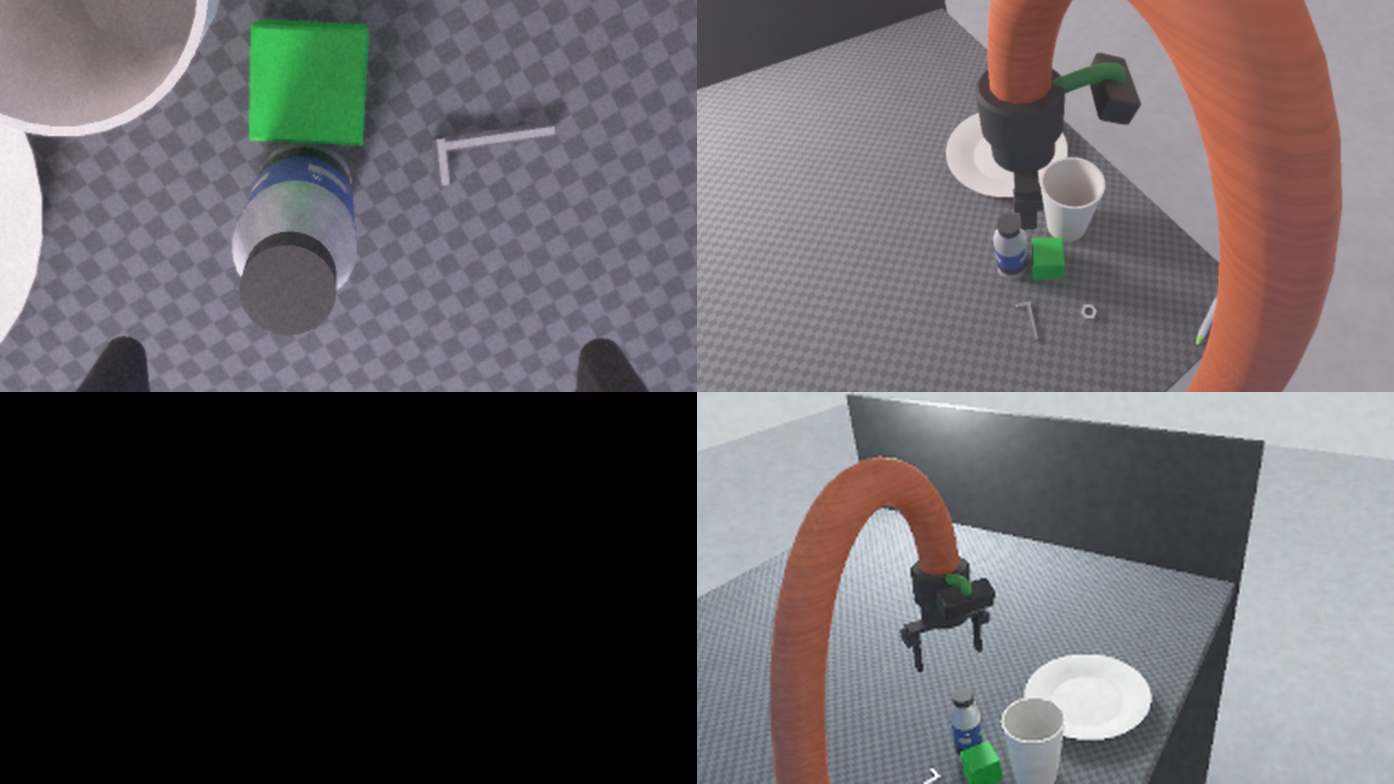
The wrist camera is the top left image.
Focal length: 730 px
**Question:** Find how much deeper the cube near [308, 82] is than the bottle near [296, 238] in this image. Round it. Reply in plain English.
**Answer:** The front-to-back separation from the bottle near [296, 238] back to the cube near [308, 82] is 6 centimeters.

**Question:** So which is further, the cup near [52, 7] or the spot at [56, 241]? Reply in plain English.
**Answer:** Of the cup near [52, 7] and the spot at [56, 241], the one farther from the camera is the spot at [56, 241].

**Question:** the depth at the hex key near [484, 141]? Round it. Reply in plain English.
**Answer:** The camera is separated from the hex key near [484, 141] by 33 centimeters.

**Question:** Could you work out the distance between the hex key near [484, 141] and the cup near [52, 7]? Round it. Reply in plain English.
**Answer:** Measured in 3D, the distance from the hex key near [484, 141] to the cup near [52, 7] is 19 centimeters.

